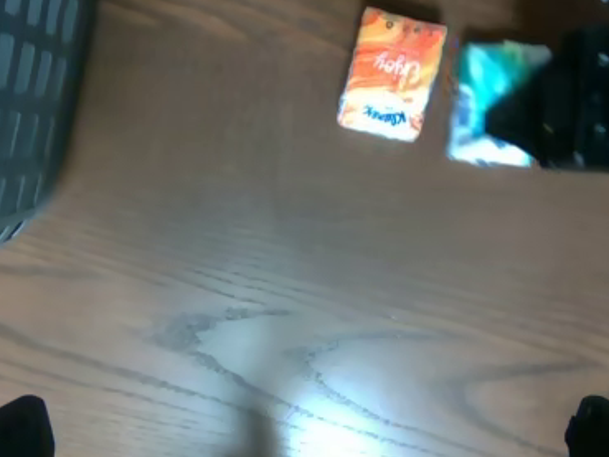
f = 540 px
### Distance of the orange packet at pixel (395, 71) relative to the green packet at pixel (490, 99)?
6.2 cm

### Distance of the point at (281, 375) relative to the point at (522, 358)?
17.7 cm

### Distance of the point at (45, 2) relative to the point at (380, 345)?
30.2 cm

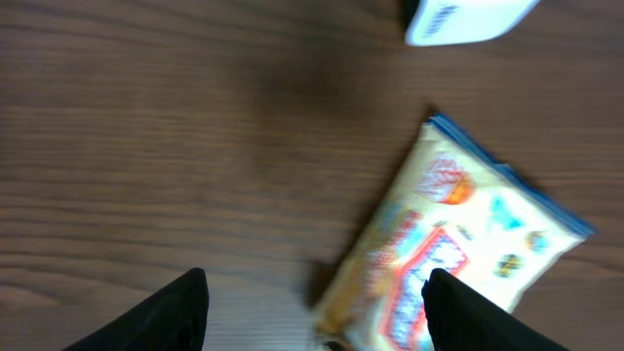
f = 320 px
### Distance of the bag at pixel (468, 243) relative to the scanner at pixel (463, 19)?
15.0 cm

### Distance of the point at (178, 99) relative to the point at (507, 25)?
24.3 cm

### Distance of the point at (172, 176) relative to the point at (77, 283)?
9.8 cm

